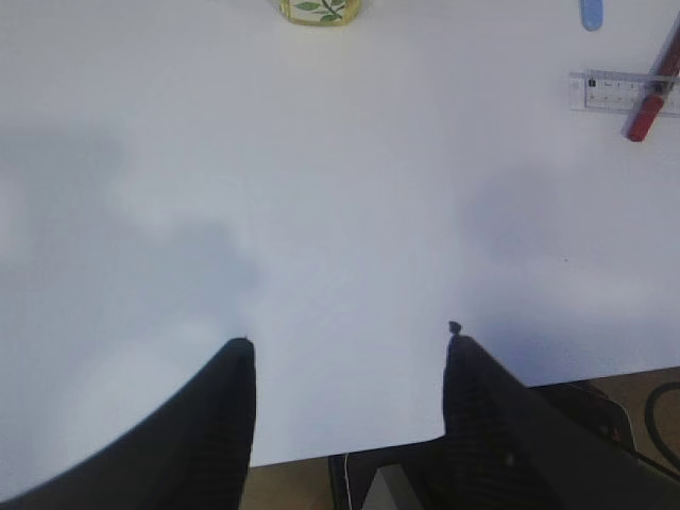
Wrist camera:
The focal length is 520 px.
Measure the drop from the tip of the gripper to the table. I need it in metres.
0.239
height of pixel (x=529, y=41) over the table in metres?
0.000
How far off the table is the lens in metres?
0.363
